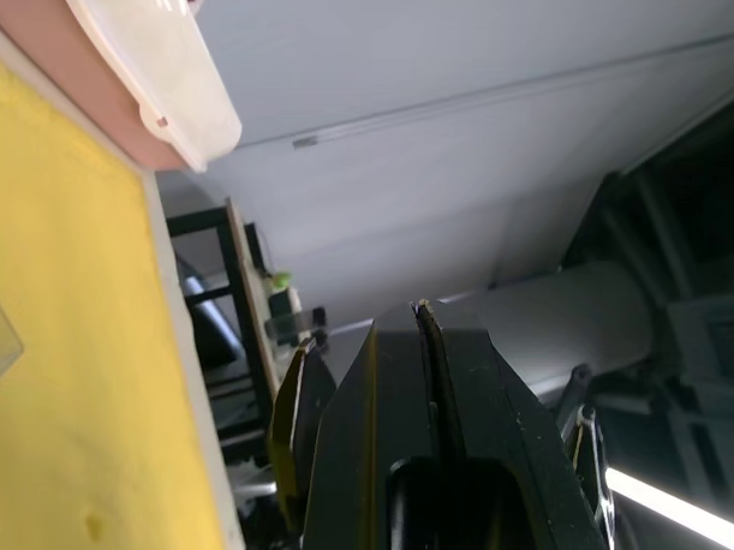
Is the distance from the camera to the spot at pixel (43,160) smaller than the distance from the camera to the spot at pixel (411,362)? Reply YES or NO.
NO.

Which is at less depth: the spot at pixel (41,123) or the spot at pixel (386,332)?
spot at pixel (386,332)

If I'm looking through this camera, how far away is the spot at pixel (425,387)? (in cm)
6.6

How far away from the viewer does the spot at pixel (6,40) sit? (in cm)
41.1

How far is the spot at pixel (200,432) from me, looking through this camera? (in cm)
60.6

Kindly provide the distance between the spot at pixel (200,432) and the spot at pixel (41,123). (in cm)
39.4

